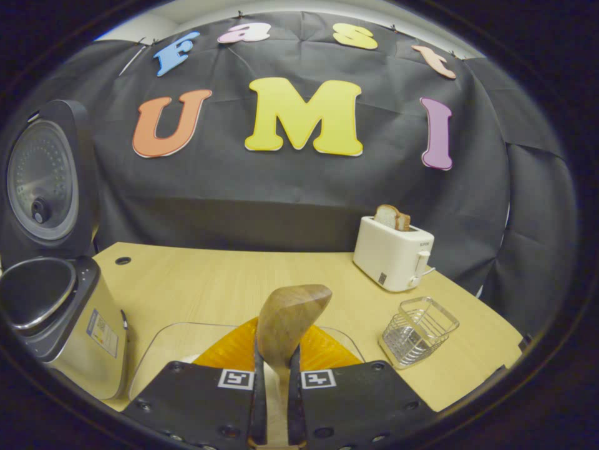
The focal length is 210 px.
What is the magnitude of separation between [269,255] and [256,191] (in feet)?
0.734

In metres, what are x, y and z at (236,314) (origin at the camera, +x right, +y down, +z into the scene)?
(-0.109, 0.179, 0.322)

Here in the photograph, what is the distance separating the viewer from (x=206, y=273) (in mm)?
452

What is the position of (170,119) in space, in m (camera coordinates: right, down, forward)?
(-0.437, -0.452, 0.535)

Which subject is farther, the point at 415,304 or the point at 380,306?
the point at 380,306

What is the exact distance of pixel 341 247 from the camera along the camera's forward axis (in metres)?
0.680

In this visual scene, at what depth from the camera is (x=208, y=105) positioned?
21.34 inches

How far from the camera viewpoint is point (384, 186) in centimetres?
61.1

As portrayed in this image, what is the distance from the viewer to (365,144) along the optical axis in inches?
22.72

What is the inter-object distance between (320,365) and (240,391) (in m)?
0.041

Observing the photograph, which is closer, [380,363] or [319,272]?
[380,363]

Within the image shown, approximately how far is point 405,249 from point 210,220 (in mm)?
574

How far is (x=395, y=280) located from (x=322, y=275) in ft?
0.623

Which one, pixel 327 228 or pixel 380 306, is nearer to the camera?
pixel 380 306

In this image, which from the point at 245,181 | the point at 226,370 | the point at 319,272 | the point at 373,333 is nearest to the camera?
the point at 226,370

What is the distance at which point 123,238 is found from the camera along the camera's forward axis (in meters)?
0.628

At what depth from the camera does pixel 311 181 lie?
60.4 centimetres

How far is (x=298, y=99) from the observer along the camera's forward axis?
54.6 cm

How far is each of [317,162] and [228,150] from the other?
0.276 metres

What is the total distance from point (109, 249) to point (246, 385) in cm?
79.2

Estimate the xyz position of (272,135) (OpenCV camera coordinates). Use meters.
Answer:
(-0.073, -0.312, 0.574)

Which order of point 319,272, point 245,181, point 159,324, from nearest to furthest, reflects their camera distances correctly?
point 159,324 → point 319,272 → point 245,181

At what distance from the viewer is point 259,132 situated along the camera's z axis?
1.872 feet
